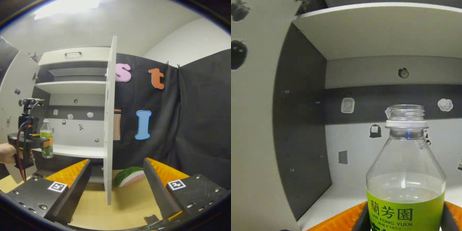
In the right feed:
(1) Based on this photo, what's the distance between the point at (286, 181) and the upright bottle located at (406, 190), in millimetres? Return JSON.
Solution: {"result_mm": 232}
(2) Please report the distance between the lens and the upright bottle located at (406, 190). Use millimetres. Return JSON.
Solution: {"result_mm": 88}
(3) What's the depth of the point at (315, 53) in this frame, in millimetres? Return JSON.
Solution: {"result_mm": 423}
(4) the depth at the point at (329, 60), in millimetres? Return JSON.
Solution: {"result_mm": 511}
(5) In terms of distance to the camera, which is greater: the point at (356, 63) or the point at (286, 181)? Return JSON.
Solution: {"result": "point at (356, 63)"}
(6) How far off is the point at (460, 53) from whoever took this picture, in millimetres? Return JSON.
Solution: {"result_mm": 390}
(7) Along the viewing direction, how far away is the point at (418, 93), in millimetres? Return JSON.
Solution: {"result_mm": 436}
